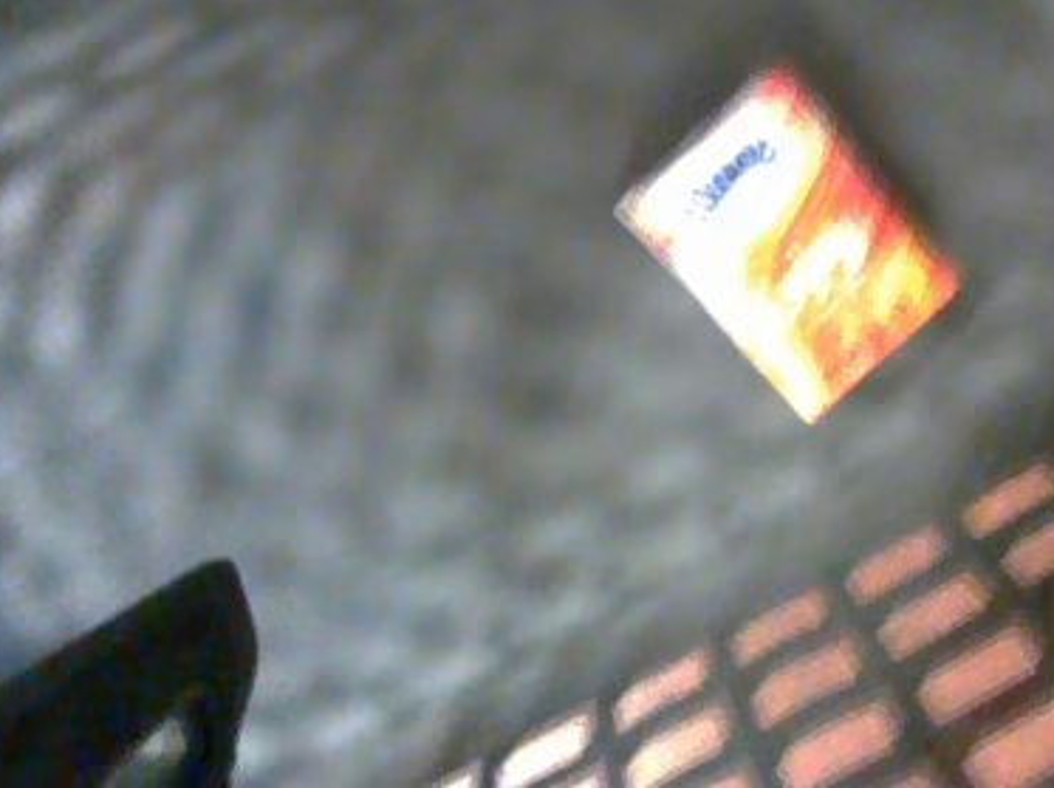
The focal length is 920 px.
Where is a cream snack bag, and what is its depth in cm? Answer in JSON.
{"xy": [767, 218], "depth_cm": 22.5}
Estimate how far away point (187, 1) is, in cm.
22.3
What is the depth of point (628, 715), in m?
0.238
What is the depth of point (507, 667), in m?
0.265
